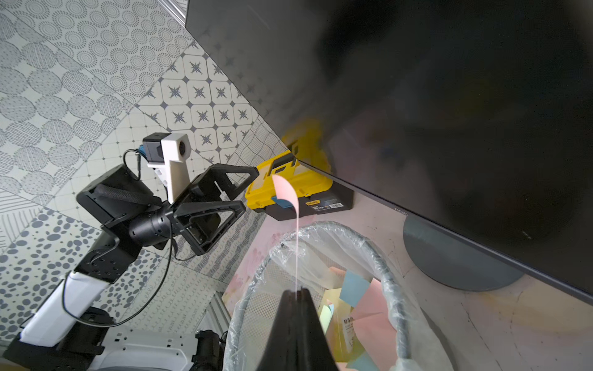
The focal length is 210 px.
End to end, the sticky note at pixel 355,286 spans about 1.9 in.
Width-wise, the sticky note at pixel 355,286 comes in at 1.3 in.
In camera coordinates, the sticky note at pixel 355,286 has a depth of 13.1 in.
